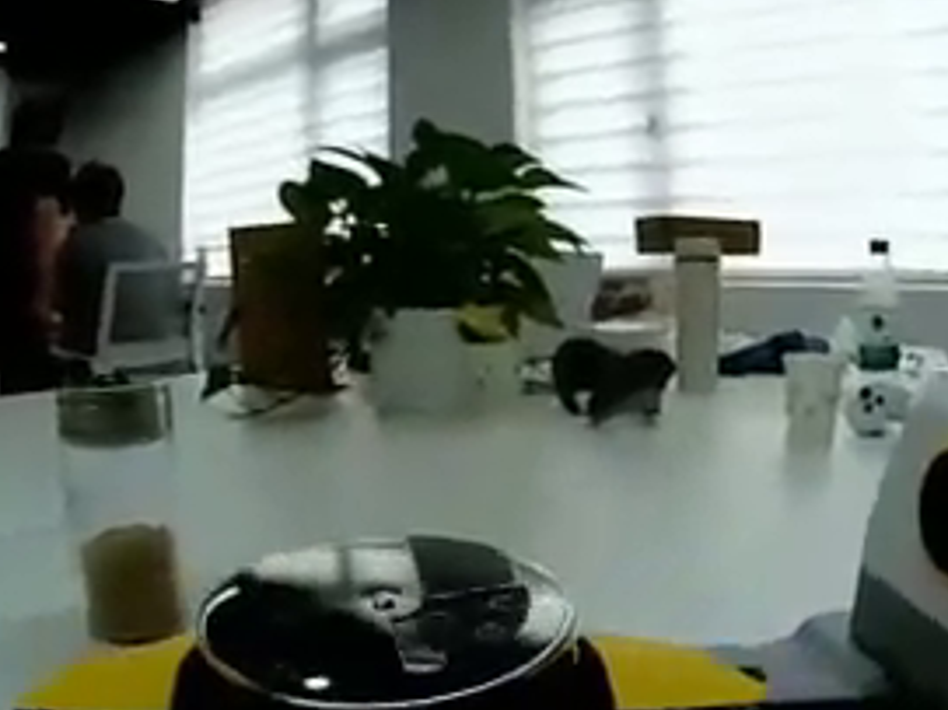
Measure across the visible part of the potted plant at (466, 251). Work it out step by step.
Real size ≈ 30.0 cm
Opposite edges: (326, 303), (550, 221)
Size in pixels = sqrt((550 - 326)^2 + (303 - 221)^2) = 239 px
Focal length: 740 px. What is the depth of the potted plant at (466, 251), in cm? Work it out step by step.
Distance from the camera = focal length * real size / size in pixels = 740 * 30.0 / 239 = 92.9 cm
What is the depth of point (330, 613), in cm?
10.2
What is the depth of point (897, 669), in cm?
11.3
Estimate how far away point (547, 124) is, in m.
2.625
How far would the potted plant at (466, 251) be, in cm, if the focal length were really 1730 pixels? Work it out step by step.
Distance from the camera = focal length * real size / size in pixels = 1730 * 30.0 / 239 = 217.2 cm
